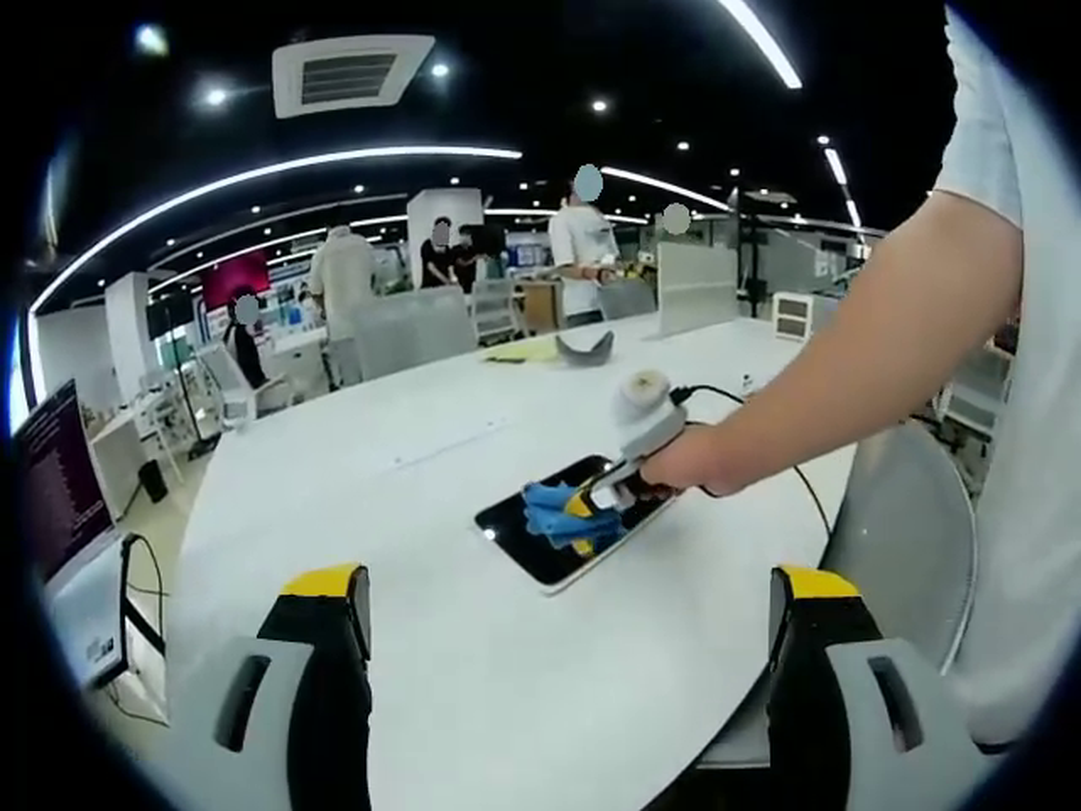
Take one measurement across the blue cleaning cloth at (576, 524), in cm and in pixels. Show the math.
Physical span: about 12.8 cm
Endpoints: (522, 492), (611, 544)
Span in the image = sqrt((611 - 522)^2 + (544 - 492)^2) = 103 px
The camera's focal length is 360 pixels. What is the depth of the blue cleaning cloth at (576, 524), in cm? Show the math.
Distance = focal length * physical span / span in the image = 360 * 12.8 / 103 = 44.7 cm
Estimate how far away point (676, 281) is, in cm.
129.4
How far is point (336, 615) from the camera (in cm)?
7.1
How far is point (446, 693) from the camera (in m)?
0.23
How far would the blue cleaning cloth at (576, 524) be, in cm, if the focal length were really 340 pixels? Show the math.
Distance = focal length * physical span / span in the image = 340 * 12.8 / 103 = 42.3 cm
